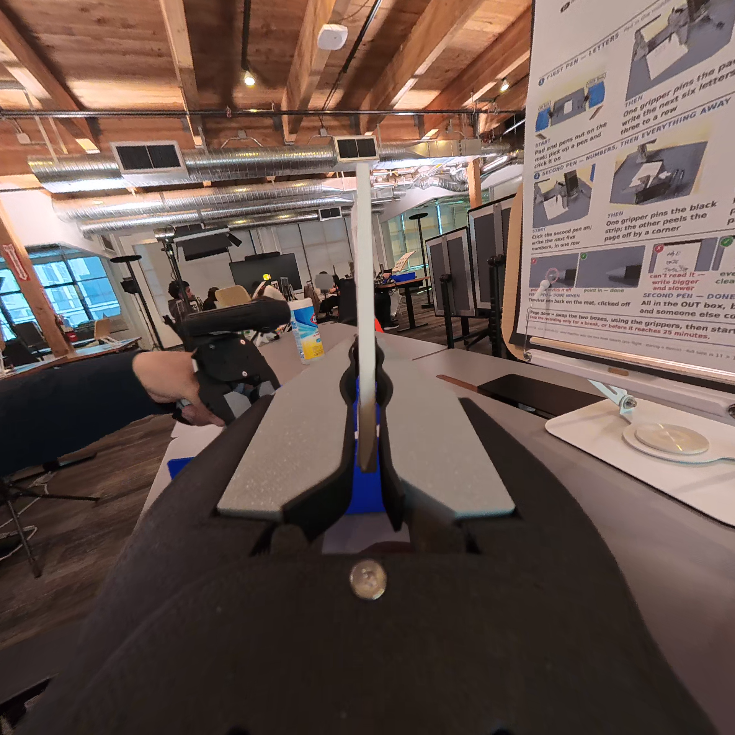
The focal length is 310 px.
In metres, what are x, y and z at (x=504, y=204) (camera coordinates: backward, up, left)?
(-0.838, 0.442, -0.372)

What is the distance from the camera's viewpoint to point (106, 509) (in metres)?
1.778

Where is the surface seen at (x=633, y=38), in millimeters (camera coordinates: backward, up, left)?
(-262, 280, -226)

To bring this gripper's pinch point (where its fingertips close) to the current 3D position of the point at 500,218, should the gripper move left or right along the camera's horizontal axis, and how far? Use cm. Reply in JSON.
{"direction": "right", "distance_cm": 37.2}

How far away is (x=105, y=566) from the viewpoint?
1366mm

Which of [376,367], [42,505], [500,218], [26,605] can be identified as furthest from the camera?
[42,505]

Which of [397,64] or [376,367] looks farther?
[397,64]

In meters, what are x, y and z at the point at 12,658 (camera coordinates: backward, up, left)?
(-0.424, -0.400, 0.489)

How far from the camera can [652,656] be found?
0.045m

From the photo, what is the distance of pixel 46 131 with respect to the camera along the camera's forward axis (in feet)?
11.043

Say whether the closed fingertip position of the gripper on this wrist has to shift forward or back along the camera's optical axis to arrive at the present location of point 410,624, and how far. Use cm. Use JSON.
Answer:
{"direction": "back", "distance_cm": 10.8}

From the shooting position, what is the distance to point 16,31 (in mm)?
2475

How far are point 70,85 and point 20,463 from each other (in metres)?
4.803

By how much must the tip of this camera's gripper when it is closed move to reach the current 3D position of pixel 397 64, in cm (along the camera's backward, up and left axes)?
(-353.8, 361.7, -36.5)

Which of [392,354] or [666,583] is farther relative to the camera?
[666,583]

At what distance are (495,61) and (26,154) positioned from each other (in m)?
5.684

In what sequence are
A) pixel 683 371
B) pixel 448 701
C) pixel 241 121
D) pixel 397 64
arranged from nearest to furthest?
pixel 448 701 → pixel 683 371 → pixel 397 64 → pixel 241 121

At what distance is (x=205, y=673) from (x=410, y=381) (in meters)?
0.079

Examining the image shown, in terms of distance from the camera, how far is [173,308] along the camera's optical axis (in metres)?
2.325

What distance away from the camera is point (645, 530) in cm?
27.4

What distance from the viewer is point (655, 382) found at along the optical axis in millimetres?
266

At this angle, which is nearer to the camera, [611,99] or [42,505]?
[611,99]

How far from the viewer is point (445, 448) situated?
0.078 m

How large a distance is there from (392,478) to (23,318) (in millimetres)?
6673

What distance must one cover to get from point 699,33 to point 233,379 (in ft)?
1.538

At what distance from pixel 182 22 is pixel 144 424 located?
3.402m

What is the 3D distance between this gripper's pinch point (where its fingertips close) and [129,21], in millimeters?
4360
